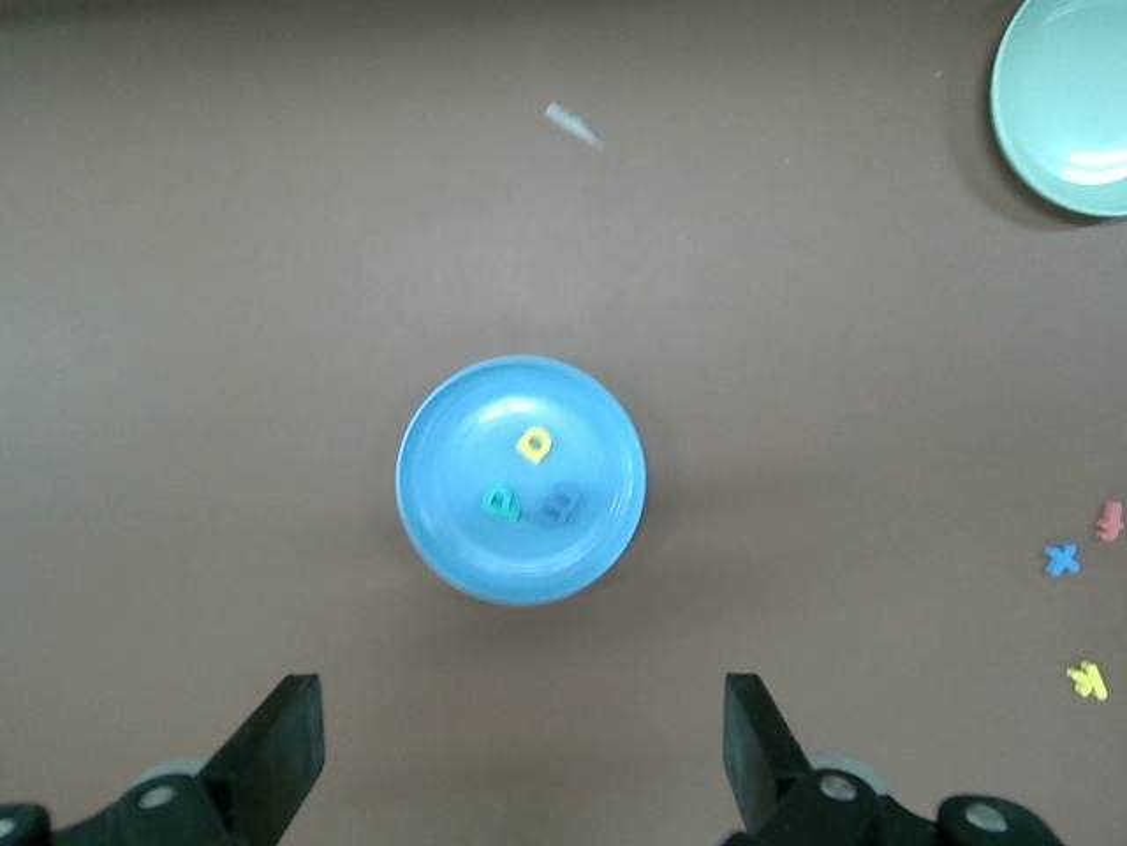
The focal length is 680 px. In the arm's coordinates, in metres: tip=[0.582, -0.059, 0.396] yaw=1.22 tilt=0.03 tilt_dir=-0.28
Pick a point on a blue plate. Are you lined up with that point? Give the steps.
Blue plate: at (522, 462)
Spot straight below the gripper: (555, 449)
Gap right in the image ~ -0.027 m
Gap up in the image ~ -0.010 m
Image right, in the arm's axes = (cos(yaw), sin(yaw)) = (cos(1.22), sin(1.22)) = (0.344, 0.939)
Image up, in the arm's axes = (-sin(yaw), cos(yaw)) = (-0.939, 0.344)
Move = gap right * image right + gap up * image up = -0.027 * (0.344, 0.939) + (-0.010) * (-0.939, 0.344) = (0.000, -0.029) m
Target = tip + move = (0.582, -0.059) + (0.000, -0.029) = (0.582, -0.088) m
Distance to move = sqrt(0.000**2 + (-0.029)**2) = 0.029 m
Lined up (within 0.02 m)? 0.029 >= 0.02, so no
